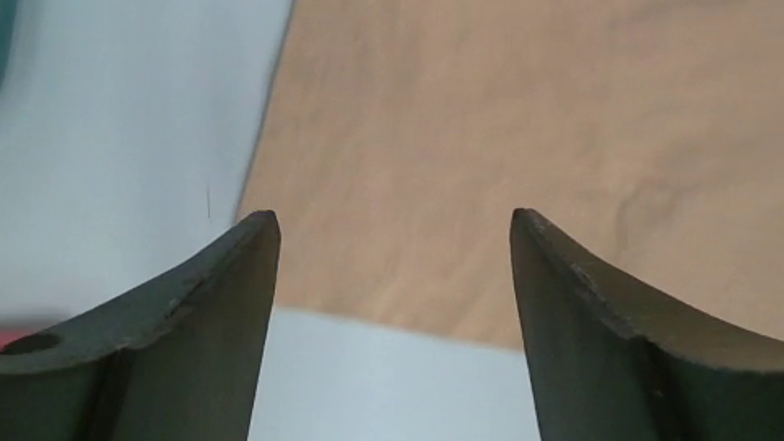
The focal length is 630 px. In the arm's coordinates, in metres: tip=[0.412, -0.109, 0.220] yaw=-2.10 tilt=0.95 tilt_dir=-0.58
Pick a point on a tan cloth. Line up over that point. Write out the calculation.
Tan cloth: pixel (662, 61)
Spot straight below the gripper: (370, 199)
Offset right in the image ≈ 0.171 m
Offset up in the image ≈ 0.077 m
Image right, in the arm's axes = (cos(yaw), sin(yaw)) = (cos(-2.10), sin(-2.10)) = (-0.505, -0.863)
Image up, in the arm's axes = (-sin(yaw), cos(yaw)) = (0.863, -0.505)
Move = offset right · image right + offset up · image up = 0.171 · (-0.505, -0.863) + 0.077 · (0.863, -0.505) = (-0.020, -0.186) m
Target = tip + move = (0.412, -0.109) + (-0.020, -0.186) = (0.392, -0.295) m
Distance to move = √((-0.020)² + (-0.186)²) = 0.187 m
Lined up before the move (within 0.02 m)? 0.187 ≥ 0.02, so no
